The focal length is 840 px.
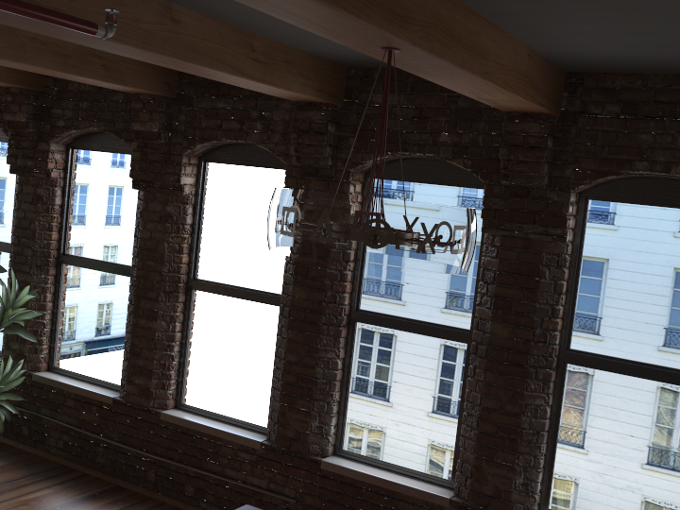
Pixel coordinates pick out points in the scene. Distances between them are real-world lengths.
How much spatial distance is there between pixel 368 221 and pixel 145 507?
436cm

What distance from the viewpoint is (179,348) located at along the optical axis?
21.7 feet

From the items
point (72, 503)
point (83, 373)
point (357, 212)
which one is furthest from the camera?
point (83, 373)

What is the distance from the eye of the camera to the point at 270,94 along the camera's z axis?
17.6ft

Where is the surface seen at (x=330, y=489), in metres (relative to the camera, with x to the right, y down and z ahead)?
(-0.07, 1.62, 5.82)

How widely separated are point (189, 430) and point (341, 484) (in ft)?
4.42

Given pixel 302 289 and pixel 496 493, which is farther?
pixel 302 289

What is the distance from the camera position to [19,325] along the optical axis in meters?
7.31

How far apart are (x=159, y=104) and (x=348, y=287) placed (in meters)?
2.00

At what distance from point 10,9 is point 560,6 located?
81.7 inches

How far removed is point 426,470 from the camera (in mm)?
5642

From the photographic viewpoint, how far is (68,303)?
7251 mm

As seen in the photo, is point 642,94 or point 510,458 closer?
point 642,94

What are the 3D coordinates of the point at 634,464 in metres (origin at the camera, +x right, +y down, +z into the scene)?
(1.73, 1.23, 5.00)

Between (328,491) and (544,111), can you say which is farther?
(328,491)

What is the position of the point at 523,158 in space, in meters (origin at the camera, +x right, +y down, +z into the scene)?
(1.06, -0.56, 4.88)

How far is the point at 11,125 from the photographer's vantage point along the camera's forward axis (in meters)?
7.06

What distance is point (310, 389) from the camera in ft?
19.3

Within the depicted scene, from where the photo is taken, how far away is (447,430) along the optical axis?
5.56 meters

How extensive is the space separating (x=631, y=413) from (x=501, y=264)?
1149 mm

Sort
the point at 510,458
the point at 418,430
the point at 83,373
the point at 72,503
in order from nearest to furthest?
the point at 510,458
the point at 418,430
the point at 72,503
the point at 83,373

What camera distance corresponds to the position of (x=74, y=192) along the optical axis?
7.23 metres

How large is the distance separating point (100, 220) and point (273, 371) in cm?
216
